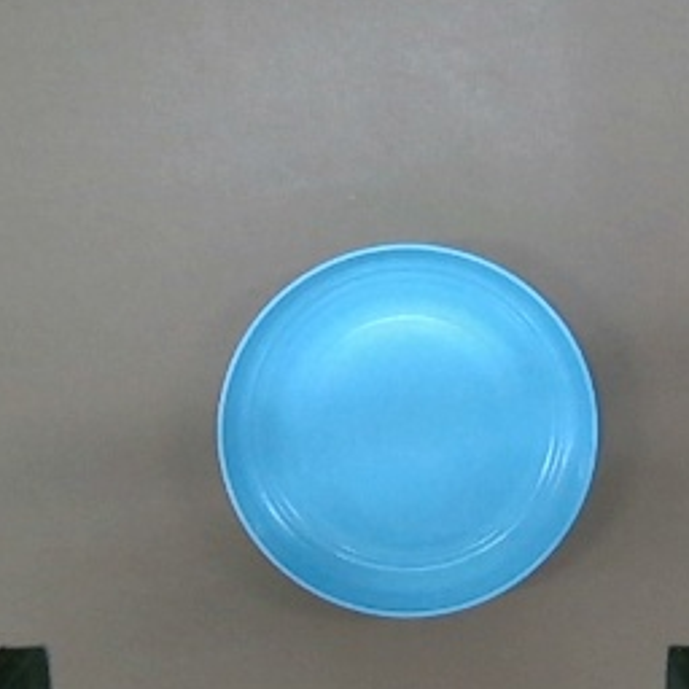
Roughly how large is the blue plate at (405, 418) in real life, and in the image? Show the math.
Actual size ≈ 19.7 cm
Edges: (219, 430), (596, 430)
Size in pixels = 596 - 219 = 377 px
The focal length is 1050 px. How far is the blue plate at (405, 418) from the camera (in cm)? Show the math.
Distance = focal length * actual size / size in pixels = 1050 * 19.7 / 377 = 54.9 cm
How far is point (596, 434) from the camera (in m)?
0.544
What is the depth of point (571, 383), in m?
0.552
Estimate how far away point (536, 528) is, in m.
0.558
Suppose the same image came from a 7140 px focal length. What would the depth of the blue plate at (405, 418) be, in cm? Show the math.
Distance = focal length * actual size / size in pixels = 7140 * 19.7 / 377 = 373.1 cm
